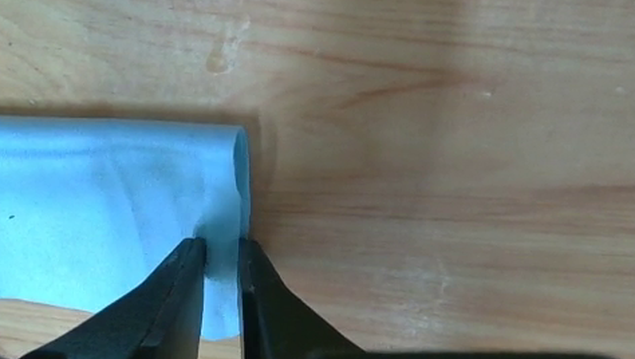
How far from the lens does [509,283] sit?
14.4 centimetres

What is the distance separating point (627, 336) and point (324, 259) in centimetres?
7.4

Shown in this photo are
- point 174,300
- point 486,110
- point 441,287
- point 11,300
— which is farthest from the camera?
point 11,300

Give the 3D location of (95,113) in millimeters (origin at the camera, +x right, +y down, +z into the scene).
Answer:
(-54, -16, 133)

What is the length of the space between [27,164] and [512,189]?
11.6 centimetres

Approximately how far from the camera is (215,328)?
163 millimetres

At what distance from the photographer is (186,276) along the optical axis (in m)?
0.113

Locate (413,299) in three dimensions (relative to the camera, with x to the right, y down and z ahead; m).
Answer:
(0.024, 0.031, 0.151)

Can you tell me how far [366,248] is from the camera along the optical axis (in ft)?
0.472

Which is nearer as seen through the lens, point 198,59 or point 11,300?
point 198,59

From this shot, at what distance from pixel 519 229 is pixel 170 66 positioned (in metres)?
0.086

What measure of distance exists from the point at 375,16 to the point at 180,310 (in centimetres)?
6.6

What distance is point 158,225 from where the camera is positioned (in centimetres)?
14.5

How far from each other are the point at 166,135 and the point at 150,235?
3.1cm

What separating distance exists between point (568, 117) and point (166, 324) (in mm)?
87

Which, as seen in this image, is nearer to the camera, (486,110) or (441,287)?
(486,110)

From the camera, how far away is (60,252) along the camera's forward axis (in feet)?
0.512

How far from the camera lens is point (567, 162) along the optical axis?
0.412 feet

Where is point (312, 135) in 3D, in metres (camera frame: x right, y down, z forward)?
(-0.002, -0.010, 0.129)

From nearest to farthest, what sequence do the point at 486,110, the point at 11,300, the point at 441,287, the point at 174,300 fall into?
the point at 174,300
the point at 486,110
the point at 441,287
the point at 11,300

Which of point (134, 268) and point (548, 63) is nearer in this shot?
point (548, 63)

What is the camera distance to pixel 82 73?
0.128 meters

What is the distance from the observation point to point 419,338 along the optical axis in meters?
0.157
